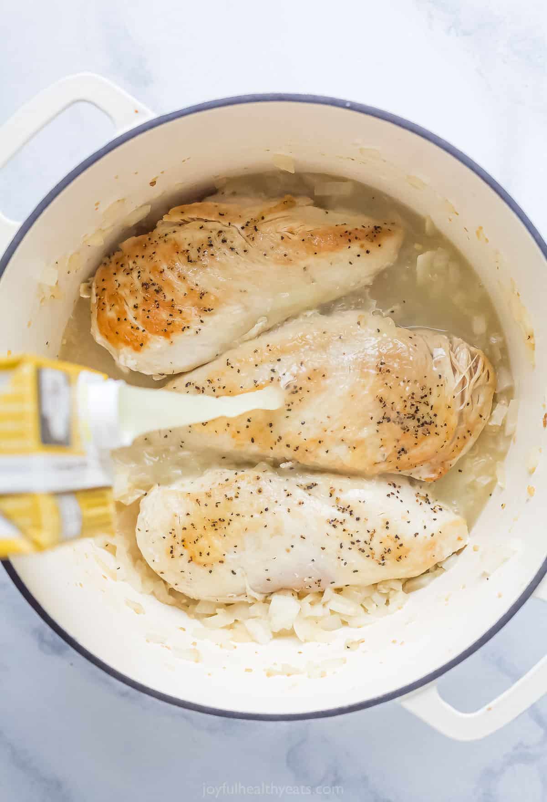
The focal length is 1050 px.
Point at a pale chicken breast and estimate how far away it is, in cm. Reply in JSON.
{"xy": [349, 398], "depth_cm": 51.8}
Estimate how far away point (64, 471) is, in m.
0.36
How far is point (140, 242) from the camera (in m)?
0.53
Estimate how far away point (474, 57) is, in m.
0.55
